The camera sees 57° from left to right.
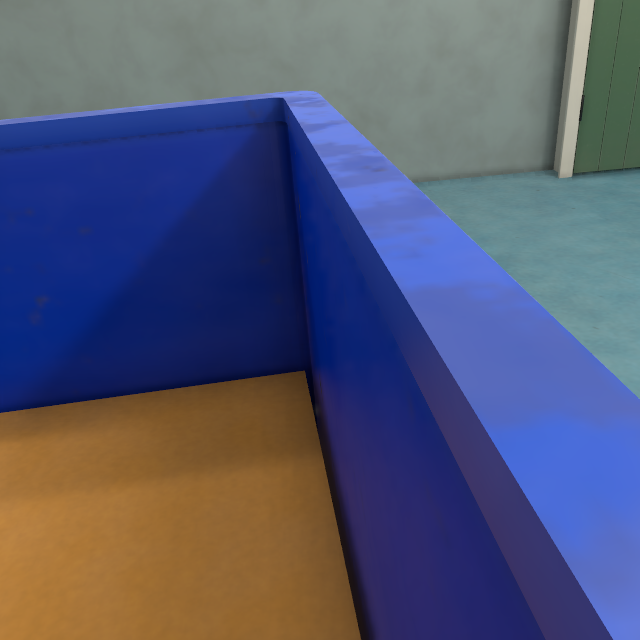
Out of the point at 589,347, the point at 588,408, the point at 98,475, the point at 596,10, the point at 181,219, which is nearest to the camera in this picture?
the point at 588,408

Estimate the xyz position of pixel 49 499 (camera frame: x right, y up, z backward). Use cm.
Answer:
(-16.0, -10.6, -35.0)

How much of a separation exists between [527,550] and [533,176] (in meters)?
2.464

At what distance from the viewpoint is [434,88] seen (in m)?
2.203

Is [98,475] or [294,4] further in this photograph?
[294,4]

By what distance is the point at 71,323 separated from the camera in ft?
1.358

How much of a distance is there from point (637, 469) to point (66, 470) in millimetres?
370

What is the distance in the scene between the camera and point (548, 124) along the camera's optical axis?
2293mm

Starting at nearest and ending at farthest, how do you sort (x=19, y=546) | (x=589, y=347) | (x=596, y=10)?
1. (x=19, y=546)
2. (x=589, y=347)
3. (x=596, y=10)

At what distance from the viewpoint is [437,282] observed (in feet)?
0.381

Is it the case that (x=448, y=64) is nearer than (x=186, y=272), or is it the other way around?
(x=186, y=272)

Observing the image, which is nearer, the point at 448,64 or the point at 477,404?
the point at 477,404

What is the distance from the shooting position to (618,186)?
212.9 centimetres

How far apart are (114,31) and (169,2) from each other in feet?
0.712

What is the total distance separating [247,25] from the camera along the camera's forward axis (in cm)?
206.4

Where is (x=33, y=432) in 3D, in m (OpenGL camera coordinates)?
(-0.198, -0.078, -0.409)

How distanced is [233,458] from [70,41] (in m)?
2.143

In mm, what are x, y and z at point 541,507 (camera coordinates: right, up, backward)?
(24, -20, -65)

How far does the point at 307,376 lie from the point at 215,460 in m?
0.115

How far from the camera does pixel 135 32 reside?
2051 mm

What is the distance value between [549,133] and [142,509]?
2363 millimetres

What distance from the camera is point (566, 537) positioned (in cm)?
6.1

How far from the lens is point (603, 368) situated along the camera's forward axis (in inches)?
3.40
